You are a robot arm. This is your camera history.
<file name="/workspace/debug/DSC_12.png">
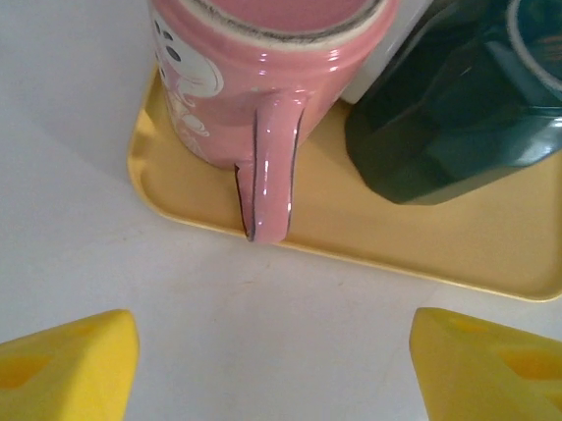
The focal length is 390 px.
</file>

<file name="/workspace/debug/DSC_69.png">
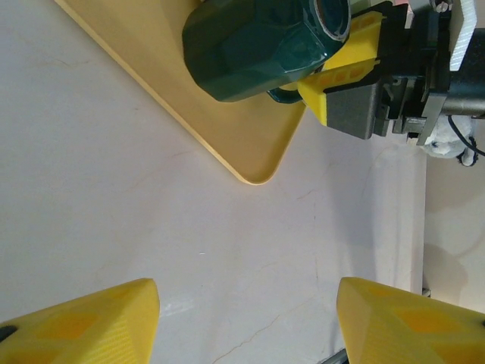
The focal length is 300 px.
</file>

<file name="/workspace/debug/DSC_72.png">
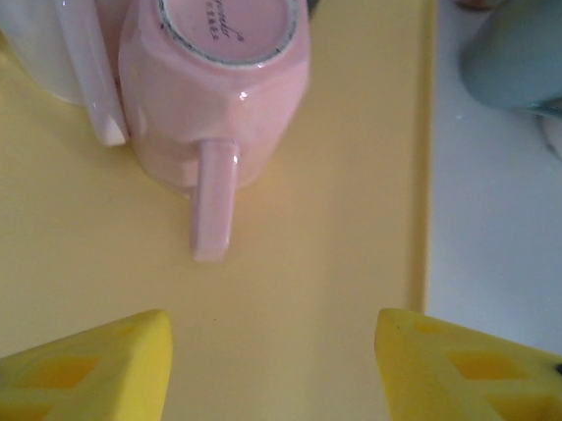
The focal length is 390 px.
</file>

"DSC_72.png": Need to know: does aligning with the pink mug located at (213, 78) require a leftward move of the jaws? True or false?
true
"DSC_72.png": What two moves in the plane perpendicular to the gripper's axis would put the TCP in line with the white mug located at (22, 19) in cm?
10.3 centimeters to the left, then 6.5 centimeters up
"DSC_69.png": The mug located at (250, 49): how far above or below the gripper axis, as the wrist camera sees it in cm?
6.5 centimeters up
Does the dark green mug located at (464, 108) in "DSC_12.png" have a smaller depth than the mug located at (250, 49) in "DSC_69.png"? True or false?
true
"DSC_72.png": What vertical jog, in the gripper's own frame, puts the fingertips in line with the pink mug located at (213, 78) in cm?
4.9 centimeters up
